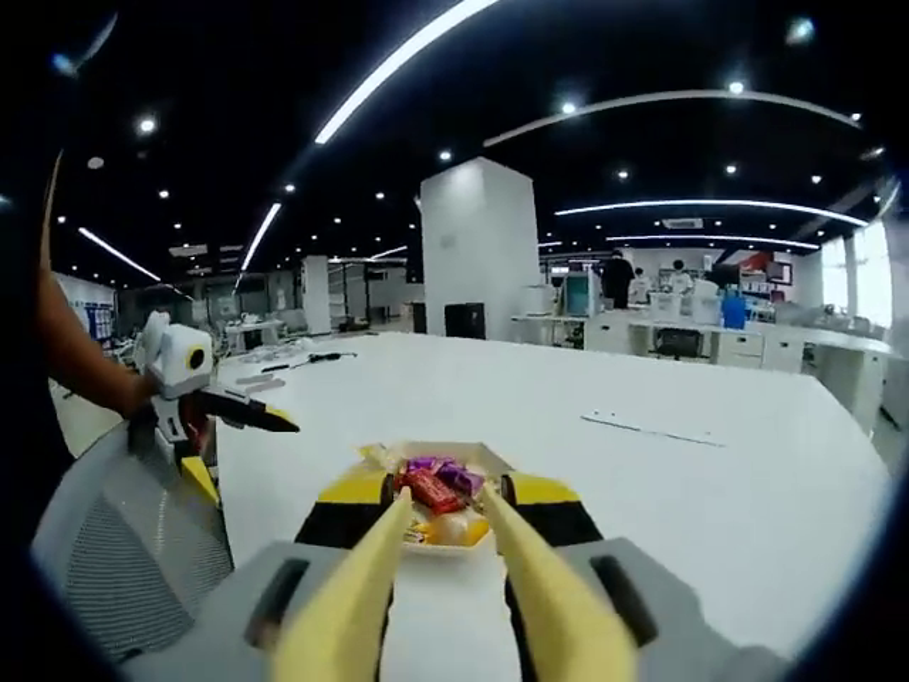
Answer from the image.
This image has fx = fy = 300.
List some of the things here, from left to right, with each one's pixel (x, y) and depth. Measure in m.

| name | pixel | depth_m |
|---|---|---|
| red candy packet | [429, 490] | 0.294 |
| purple candy packet | [432, 463] | 0.368 |
| purple candy packet | [455, 475] | 0.328 |
| white drawer cabinet | [601, 336] | 2.232 |

